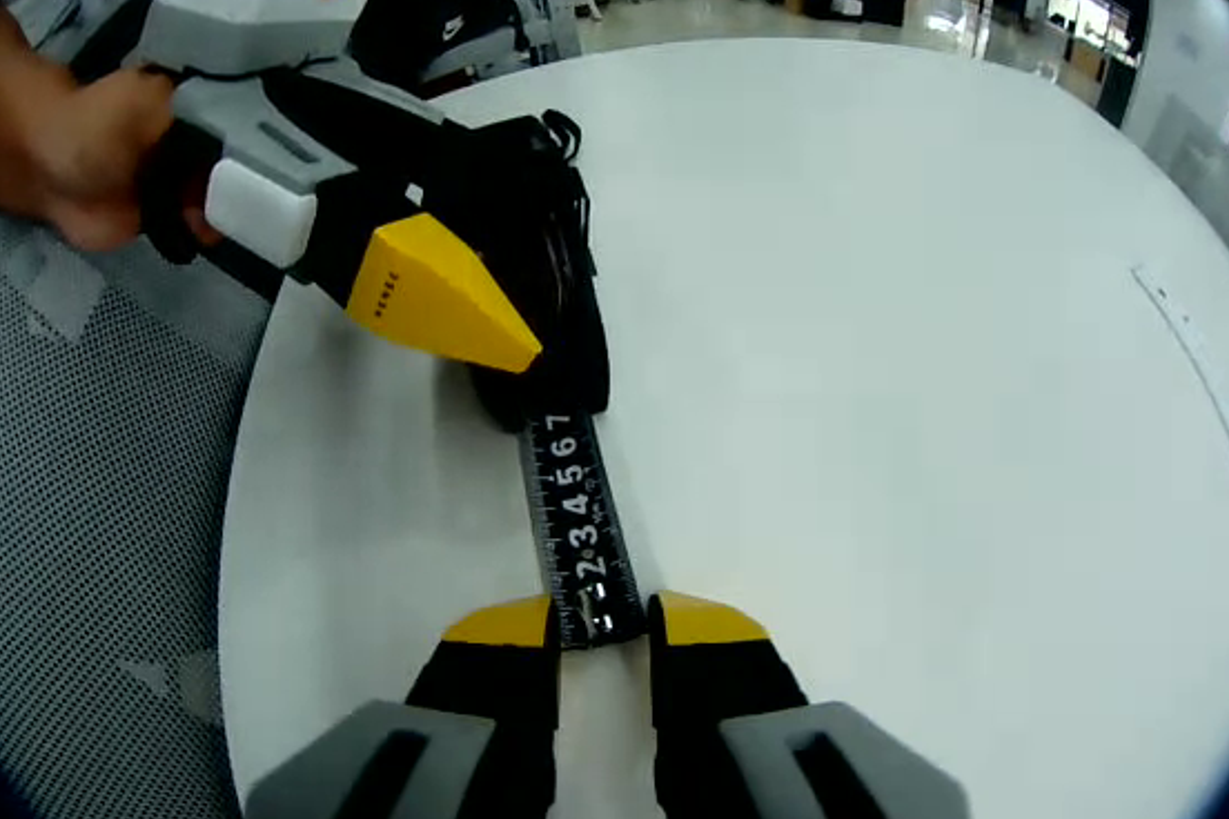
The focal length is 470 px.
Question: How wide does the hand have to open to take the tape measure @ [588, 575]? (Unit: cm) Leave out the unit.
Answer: 2

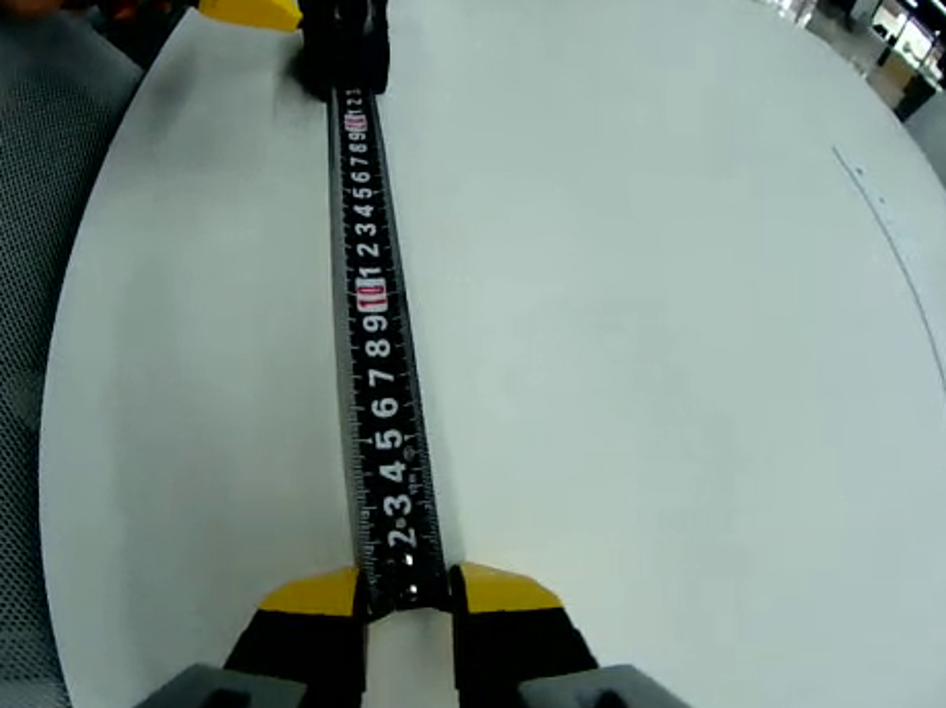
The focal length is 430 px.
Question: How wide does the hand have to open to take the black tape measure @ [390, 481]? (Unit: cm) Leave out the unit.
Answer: 2

